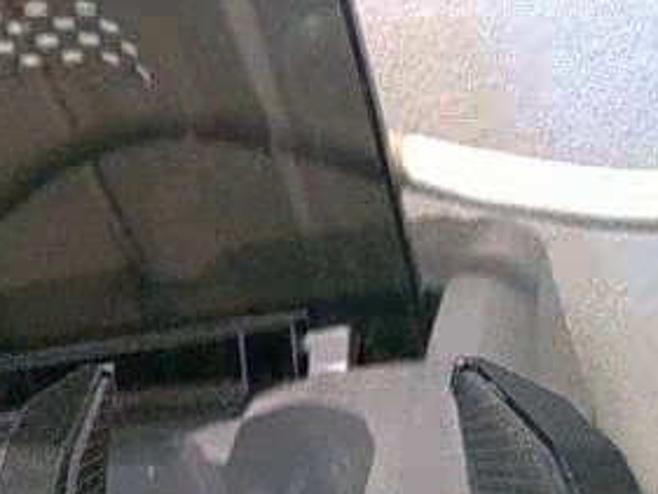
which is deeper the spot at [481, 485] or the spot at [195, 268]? the spot at [195, 268]
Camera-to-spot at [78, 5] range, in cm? approximately 34.6 centimeters
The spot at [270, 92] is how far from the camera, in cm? approximately 33.9 centimeters
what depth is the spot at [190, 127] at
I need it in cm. approximately 35.4 centimeters
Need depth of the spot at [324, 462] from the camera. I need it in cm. approximately 32.9 centimeters
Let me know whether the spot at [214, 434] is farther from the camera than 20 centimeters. yes
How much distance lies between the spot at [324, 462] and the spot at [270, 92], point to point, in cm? approximately 13.1 centimeters
